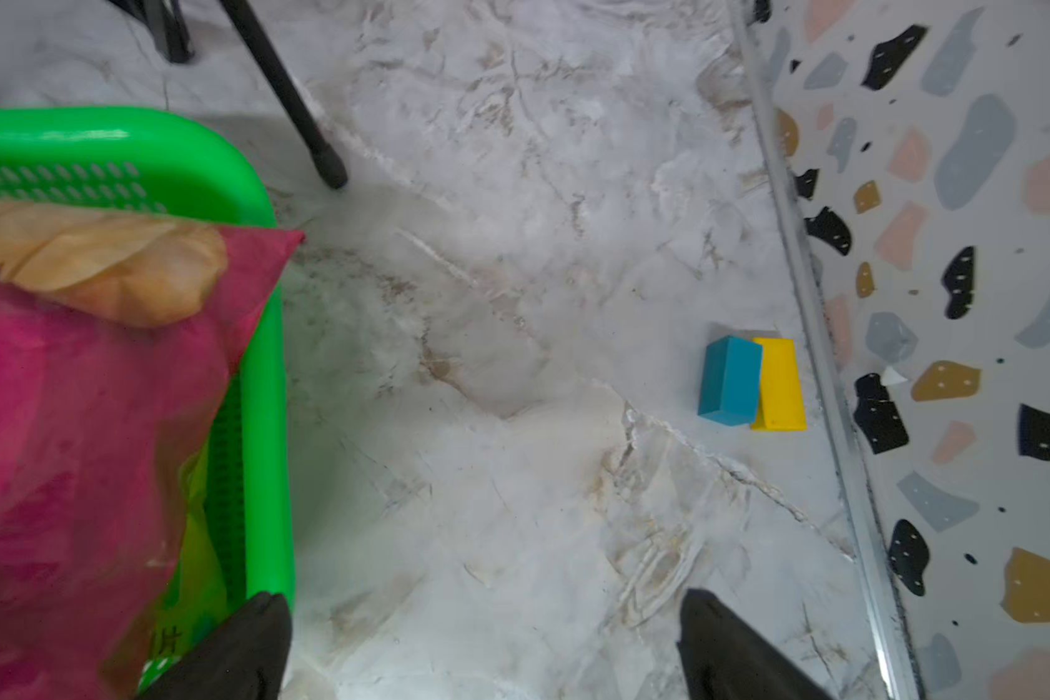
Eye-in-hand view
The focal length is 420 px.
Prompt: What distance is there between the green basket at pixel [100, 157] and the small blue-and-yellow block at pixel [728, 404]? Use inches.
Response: 14.1 in

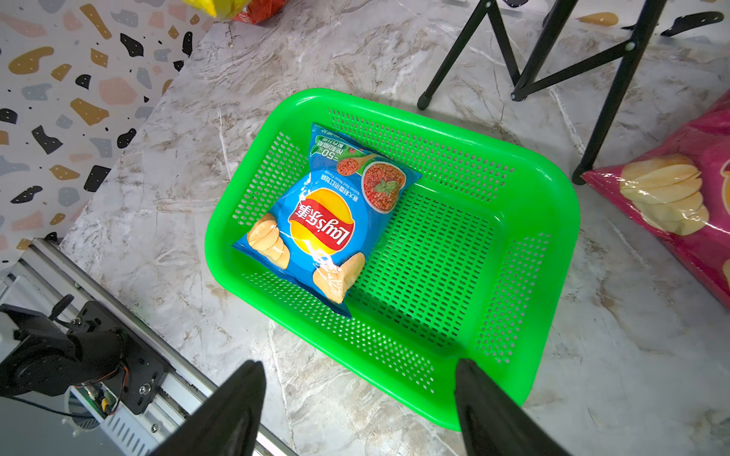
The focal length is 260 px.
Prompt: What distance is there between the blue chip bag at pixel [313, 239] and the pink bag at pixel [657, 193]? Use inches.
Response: 14.9 in

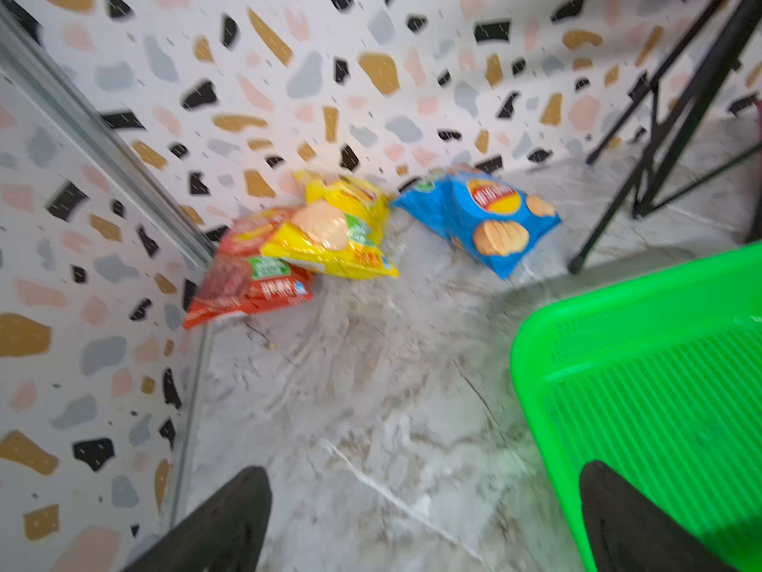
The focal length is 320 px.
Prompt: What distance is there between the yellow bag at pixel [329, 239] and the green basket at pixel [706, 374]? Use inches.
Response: 17.7 in

